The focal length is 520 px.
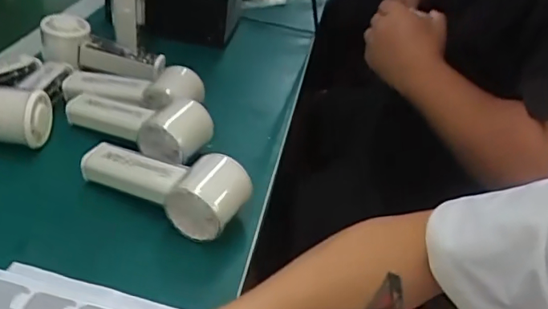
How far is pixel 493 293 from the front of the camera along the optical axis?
351mm

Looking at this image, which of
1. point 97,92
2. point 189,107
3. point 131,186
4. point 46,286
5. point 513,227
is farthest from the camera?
point 97,92

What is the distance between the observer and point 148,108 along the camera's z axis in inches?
21.86

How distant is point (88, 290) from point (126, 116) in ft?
0.68

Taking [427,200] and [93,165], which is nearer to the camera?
[93,165]

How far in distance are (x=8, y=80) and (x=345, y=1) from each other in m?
0.70

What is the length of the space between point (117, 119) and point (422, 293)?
13.19 inches

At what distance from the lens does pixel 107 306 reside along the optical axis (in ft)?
1.23

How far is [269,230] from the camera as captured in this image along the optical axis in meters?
0.87

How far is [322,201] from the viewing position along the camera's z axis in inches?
36.53

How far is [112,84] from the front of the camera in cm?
58.2

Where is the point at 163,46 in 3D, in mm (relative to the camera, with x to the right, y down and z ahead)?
(-163, -158, 766)

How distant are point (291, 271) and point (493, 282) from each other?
13.2cm

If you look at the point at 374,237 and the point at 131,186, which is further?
the point at 131,186

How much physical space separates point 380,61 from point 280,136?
18.9cm

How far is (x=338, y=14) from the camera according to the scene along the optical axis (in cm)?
107.6

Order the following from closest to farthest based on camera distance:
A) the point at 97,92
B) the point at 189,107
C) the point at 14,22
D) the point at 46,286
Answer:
the point at 46,286
the point at 189,107
the point at 97,92
the point at 14,22

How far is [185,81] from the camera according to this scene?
584mm

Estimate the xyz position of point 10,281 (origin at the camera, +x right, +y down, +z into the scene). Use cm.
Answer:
(-19.6, 9.4, 37.9)

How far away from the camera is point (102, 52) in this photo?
63.4 cm

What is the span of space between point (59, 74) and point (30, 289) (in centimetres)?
30.1

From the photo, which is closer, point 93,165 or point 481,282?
point 481,282

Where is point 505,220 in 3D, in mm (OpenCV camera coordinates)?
(151, 43, 349)
